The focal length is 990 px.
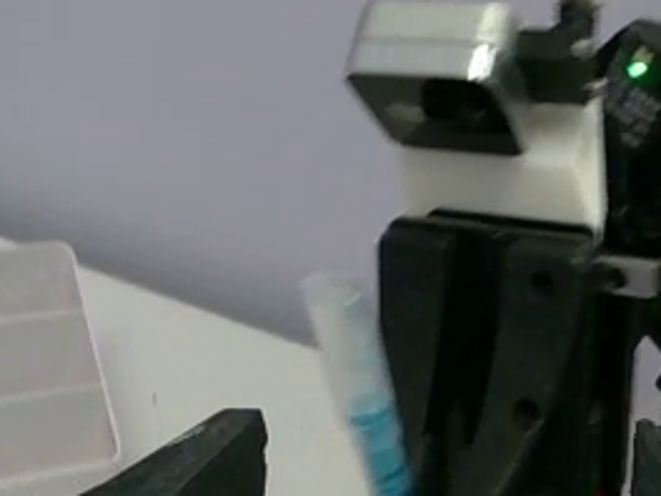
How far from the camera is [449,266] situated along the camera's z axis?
0.257 m

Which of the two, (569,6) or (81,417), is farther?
(81,417)

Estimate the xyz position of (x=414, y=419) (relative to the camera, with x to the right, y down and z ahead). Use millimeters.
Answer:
(22, 44, 252)

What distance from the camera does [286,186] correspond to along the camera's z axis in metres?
0.849

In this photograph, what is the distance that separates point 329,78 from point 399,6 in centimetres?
54.3

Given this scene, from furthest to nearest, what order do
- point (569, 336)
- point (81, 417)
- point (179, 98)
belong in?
point (179, 98) → point (81, 417) → point (569, 336)

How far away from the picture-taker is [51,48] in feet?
2.844

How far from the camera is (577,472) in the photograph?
25.9cm

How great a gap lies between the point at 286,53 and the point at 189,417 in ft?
0.953

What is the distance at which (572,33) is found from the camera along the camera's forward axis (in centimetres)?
24.0

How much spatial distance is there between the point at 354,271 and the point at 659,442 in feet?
2.435

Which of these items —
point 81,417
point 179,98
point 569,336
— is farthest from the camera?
point 179,98

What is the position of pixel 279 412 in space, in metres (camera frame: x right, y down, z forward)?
(-0.039, 0.131, 0.790)

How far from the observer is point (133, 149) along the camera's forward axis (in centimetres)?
88.5

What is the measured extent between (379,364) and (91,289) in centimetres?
72.4

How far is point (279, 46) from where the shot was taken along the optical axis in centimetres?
79.3

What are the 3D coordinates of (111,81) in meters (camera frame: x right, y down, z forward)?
(-0.177, -0.135, 0.861)

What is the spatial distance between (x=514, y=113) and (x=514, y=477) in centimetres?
9.1

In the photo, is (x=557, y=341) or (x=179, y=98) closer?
(x=557, y=341)

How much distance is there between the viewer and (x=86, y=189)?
924 millimetres

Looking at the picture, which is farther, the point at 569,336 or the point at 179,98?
the point at 179,98

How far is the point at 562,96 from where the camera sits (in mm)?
250

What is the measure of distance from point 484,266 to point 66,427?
0.453 m
